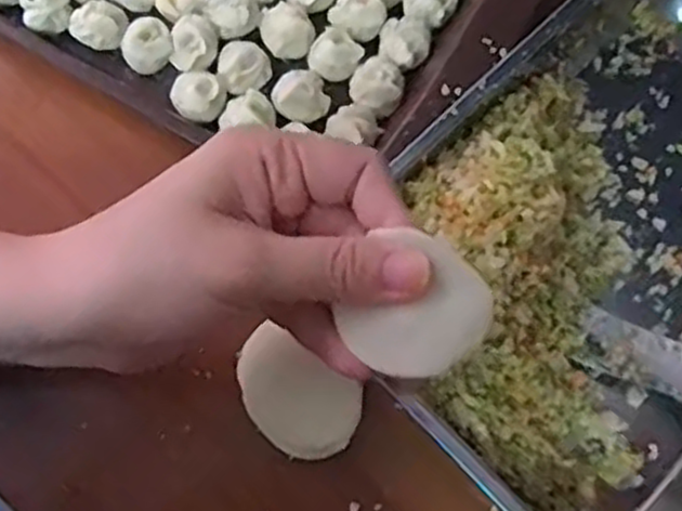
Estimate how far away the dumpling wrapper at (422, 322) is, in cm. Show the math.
Edges: (333, 306), (493, 305)
Real span ≈ 5.1 cm
Apparent span = sqrt((493 - 333)^2 + (306 - 305)^2) = 160 px
Focal length ≈ 790 px
Depth = focal length * real span / apparent span = 790 * 5.1 / 160 = 25.2 cm
